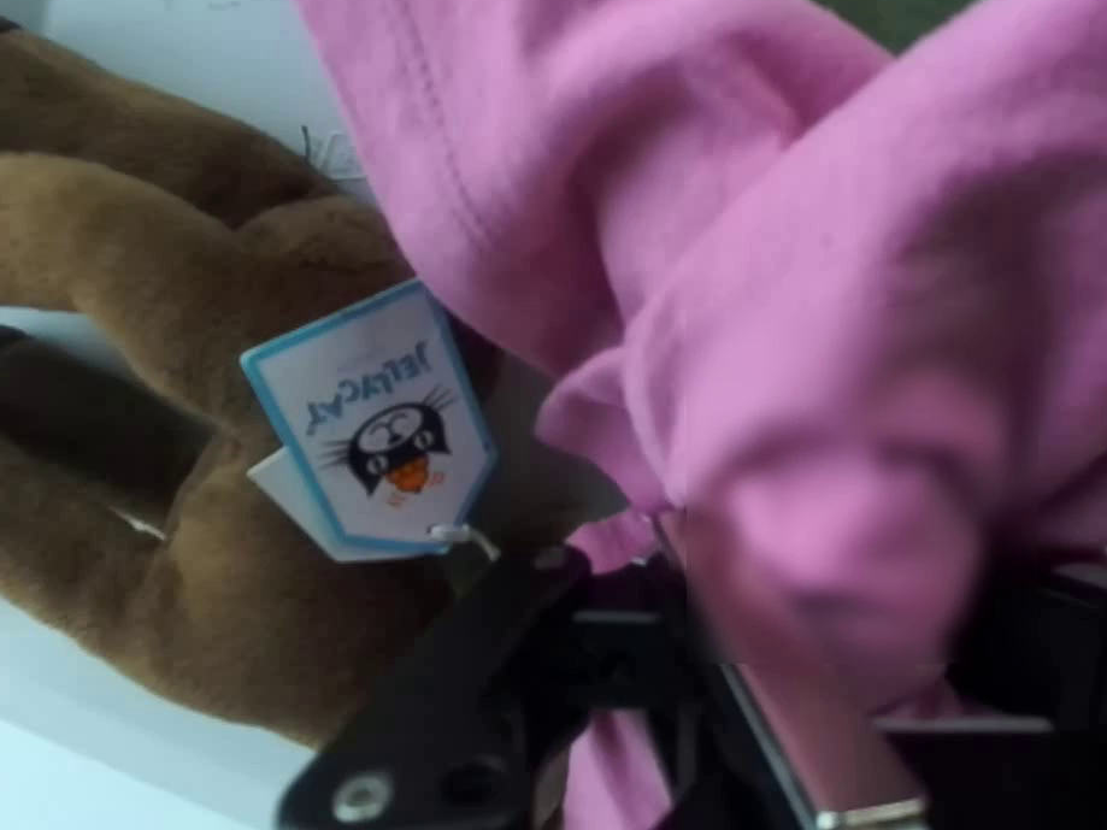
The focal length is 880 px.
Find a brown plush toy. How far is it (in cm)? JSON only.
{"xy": [86, 199], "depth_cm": 14.7}
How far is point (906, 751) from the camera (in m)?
0.081
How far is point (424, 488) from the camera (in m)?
0.169
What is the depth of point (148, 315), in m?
0.148
